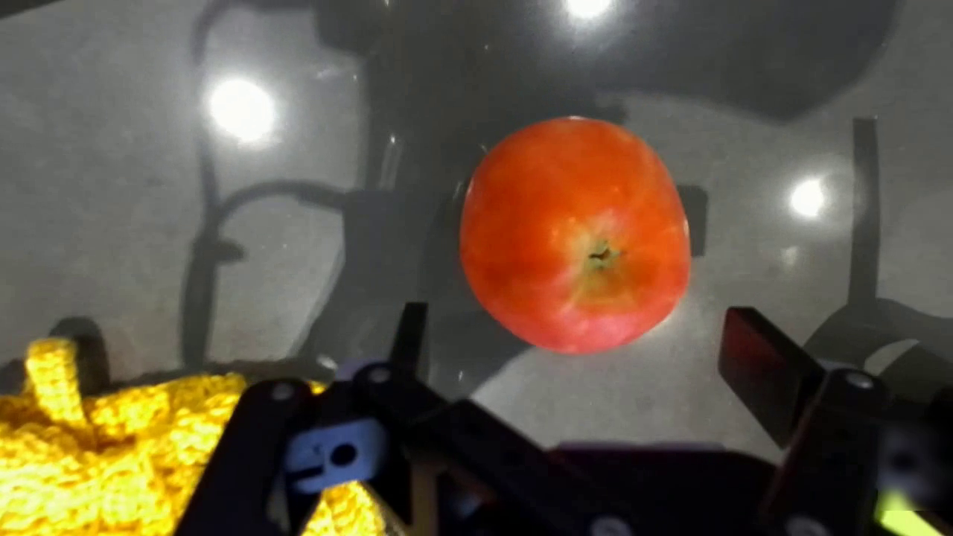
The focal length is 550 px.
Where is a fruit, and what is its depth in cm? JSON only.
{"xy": [577, 255], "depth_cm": 16.6}
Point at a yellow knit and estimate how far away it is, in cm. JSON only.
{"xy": [104, 455], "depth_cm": 21.1}
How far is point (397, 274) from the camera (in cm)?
24.3
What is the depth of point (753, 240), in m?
0.26
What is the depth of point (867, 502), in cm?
7.5
